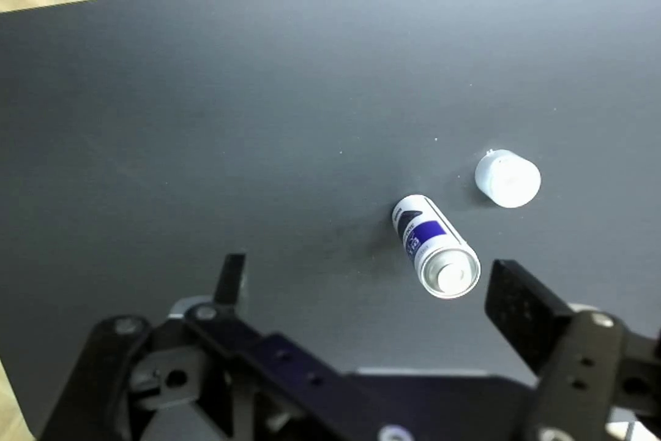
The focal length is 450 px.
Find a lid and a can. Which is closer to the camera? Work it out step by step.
Lid: pixel (508, 178), depth ≈ 52.0 cm
Can: pixel (433, 245), depth ≈ 47.1 cm
Comparison: 47.1 < 52.0
Closer: can
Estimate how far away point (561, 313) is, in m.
0.124
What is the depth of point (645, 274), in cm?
63.1
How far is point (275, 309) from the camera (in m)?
0.677
